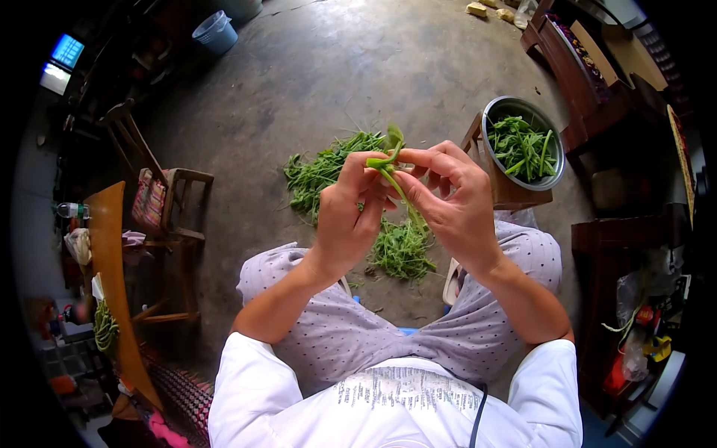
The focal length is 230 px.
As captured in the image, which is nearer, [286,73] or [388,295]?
[388,295]

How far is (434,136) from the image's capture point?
2.646 ft

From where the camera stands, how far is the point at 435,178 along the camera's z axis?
0.22 m

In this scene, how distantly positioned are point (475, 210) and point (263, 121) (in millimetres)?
1042

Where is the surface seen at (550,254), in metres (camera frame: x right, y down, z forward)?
(0.279, 0.045, 0.253)

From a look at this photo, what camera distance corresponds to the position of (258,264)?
366 mm

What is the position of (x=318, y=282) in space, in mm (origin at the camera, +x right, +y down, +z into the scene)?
(-46, 62, 239)

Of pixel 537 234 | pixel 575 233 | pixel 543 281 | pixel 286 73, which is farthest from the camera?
pixel 286 73

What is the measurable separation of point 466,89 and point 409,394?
42.58 inches

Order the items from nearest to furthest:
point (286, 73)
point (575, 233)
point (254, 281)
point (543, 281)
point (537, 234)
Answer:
1. point (543, 281)
2. point (537, 234)
3. point (254, 281)
4. point (575, 233)
5. point (286, 73)

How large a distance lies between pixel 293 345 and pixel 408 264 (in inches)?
20.54

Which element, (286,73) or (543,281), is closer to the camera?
(543,281)

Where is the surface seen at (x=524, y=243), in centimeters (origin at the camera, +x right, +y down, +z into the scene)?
(25.2, 2.9, 28.9)

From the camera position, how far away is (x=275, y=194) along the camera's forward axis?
913 millimetres

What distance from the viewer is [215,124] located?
3.177 ft

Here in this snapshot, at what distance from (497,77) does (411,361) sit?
1205 millimetres

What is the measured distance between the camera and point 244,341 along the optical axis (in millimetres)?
266

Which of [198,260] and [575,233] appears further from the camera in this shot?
[198,260]

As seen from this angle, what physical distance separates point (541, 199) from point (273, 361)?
2.337 feet

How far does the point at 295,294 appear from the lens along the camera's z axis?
0.824 feet

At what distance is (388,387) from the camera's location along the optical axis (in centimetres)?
25.6

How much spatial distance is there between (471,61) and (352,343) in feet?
4.09

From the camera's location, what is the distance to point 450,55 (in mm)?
838
